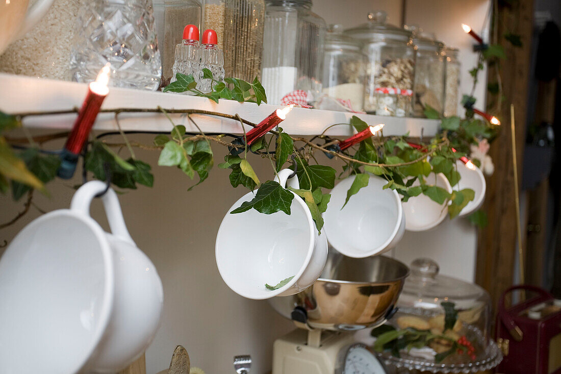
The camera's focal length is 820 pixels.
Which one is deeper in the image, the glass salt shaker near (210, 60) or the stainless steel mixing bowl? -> the stainless steel mixing bowl
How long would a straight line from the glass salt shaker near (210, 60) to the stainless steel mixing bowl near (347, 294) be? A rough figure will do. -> 0.5 m
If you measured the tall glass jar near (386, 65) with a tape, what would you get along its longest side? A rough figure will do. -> 0.2 m
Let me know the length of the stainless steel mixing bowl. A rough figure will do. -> 0.2 m
